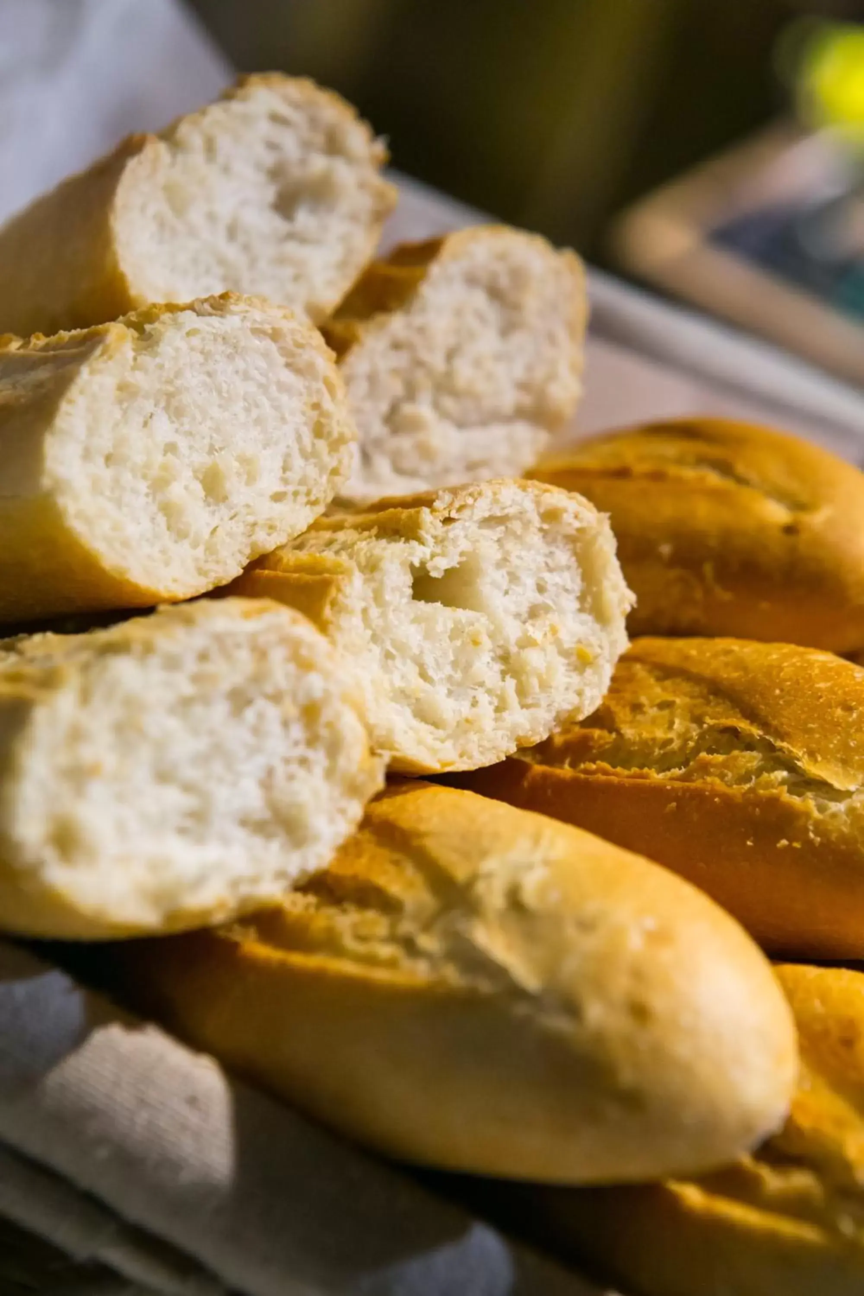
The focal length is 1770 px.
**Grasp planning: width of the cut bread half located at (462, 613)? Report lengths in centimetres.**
6.1 cm.

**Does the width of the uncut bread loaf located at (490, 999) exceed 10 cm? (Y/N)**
N.

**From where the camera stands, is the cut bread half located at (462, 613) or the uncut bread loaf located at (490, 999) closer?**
The uncut bread loaf.

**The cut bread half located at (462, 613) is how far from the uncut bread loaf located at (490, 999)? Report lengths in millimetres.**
90 mm.

